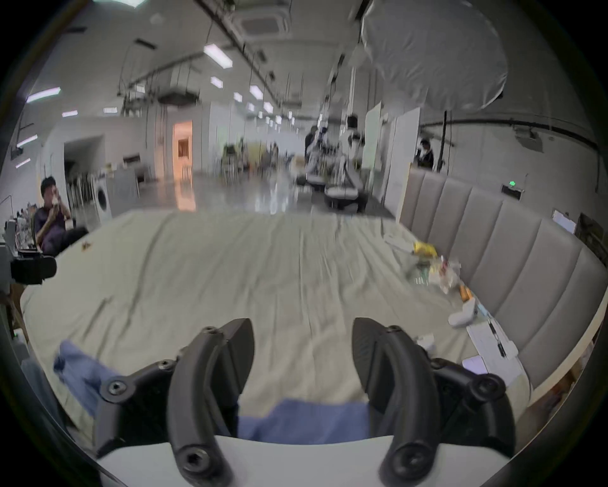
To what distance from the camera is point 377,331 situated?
8.3cm

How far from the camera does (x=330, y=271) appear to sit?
55.4 centimetres

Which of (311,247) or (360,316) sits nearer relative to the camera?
(360,316)

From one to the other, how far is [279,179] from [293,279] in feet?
18.39

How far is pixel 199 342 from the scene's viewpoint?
0.07 meters

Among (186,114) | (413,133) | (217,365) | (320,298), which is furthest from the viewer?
(186,114)

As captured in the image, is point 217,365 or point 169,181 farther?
point 169,181

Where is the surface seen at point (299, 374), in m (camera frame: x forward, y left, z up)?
(0.266, 0.009, -0.233)

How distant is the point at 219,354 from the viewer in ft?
0.21

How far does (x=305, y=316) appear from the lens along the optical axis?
1.284 feet

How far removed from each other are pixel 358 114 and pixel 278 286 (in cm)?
618.0

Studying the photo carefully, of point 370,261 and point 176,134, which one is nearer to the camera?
point 370,261

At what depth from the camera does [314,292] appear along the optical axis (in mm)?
468

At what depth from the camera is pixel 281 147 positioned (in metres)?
6.26

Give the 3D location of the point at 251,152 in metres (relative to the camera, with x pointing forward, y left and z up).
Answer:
(6.073, 1.997, 3.481)

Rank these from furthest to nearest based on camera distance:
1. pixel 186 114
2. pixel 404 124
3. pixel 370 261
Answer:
pixel 186 114 > pixel 404 124 > pixel 370 261

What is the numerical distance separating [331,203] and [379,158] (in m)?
1.67

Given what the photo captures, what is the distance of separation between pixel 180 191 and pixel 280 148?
3.96 m

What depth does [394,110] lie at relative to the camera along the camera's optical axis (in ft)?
15.24

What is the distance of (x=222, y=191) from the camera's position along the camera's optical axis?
421.3cm

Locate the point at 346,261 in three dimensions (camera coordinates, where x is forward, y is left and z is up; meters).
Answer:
(0.608, -0.146, -0.060)

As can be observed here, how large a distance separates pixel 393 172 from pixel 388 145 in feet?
2.29

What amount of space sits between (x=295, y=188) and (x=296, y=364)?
442.3 cm
